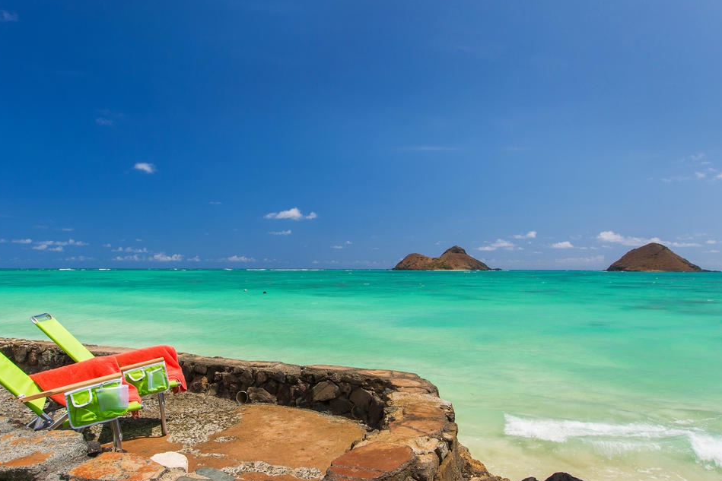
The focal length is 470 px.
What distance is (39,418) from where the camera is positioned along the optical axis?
3052 mm

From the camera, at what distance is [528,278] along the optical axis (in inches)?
3084

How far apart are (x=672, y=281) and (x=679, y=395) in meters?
66.5

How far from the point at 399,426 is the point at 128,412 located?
1896mm

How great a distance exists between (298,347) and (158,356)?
794 centimetres

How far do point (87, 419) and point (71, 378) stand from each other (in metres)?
0.63

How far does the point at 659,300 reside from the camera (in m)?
30.5

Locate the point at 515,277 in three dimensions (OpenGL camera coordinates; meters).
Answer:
(25.32, -6.93, -81.43)

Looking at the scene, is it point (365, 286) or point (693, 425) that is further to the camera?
point (365, 286)

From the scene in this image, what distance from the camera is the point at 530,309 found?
22.7 m

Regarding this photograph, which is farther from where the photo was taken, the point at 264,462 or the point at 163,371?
the point at 163,371

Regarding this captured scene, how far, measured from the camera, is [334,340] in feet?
42.6

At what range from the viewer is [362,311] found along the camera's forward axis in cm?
2094

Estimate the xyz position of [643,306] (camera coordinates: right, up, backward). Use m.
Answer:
(14.44, -3.66, -25.76)

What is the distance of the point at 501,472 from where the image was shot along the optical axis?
495cm

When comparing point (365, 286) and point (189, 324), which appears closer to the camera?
point (189, 324)

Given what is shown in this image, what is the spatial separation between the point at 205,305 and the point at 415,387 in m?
20.2

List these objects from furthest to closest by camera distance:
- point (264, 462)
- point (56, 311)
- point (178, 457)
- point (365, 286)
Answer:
point (365, 286), point (56, 311), point (264, 462), point (178, 457)

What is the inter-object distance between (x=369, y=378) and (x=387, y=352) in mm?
7395

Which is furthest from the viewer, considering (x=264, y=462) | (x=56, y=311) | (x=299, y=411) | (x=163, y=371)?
(x=56, y=311)

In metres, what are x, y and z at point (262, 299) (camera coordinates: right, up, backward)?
(-5.92, -3.63, -26.99)

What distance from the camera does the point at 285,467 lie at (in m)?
2.95

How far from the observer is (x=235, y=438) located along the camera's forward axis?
141 inches
